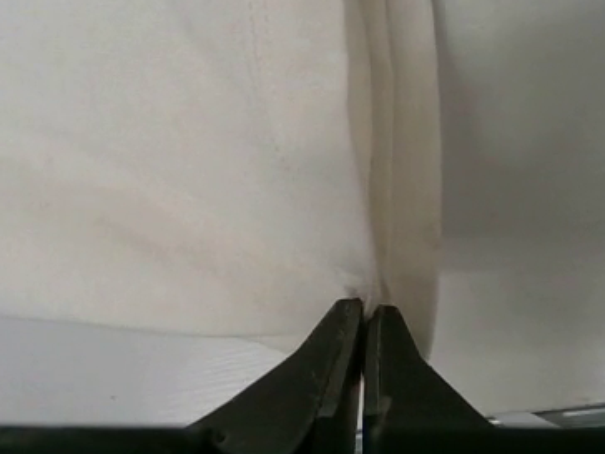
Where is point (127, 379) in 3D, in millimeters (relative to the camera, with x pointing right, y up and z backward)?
(-71, -63, -278)

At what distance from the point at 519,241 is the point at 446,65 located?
0.06 meters

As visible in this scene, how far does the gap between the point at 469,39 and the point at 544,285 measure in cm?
8.5

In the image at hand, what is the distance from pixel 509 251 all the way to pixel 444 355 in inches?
2.14

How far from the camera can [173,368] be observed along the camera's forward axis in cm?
26.6

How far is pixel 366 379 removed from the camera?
0.10 metres

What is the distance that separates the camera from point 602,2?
136 millimetres

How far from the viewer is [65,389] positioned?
294mm

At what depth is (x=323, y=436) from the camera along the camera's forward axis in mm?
73

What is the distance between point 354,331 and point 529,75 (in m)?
0.08

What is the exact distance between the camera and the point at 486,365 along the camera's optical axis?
0.738ft

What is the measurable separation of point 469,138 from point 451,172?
0.01 metres

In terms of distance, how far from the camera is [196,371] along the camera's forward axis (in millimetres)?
265

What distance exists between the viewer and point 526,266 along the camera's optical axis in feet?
0.63

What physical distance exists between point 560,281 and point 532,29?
0.08 meters

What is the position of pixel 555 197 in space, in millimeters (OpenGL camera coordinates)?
(70, 8, -172)

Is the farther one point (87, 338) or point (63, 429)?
point (87, 338)

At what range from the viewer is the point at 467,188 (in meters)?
0.18

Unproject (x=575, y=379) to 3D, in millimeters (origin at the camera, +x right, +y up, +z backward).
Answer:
(98, -55, -220)
